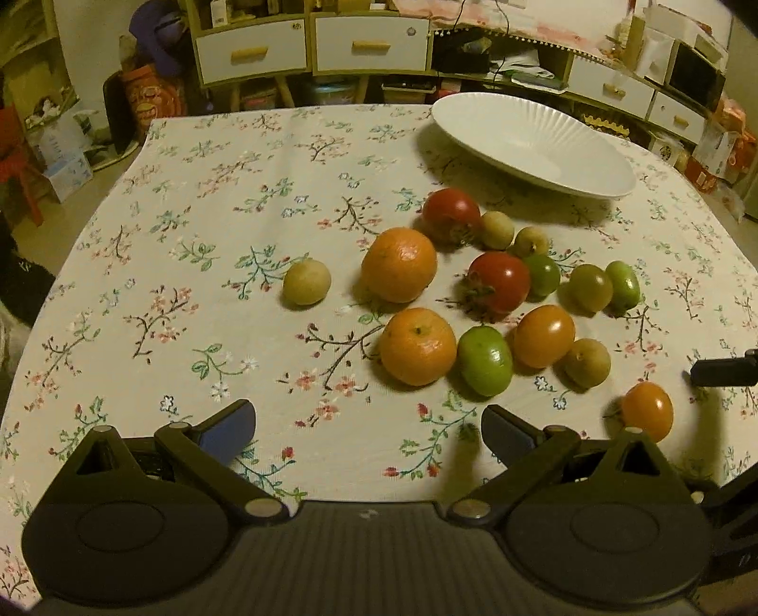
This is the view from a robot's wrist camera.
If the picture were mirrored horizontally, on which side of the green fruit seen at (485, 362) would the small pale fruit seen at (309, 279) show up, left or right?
right
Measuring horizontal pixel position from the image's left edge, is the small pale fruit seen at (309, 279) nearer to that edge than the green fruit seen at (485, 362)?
yes
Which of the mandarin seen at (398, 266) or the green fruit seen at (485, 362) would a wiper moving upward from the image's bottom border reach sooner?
the green fruit
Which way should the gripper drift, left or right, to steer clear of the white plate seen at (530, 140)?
left
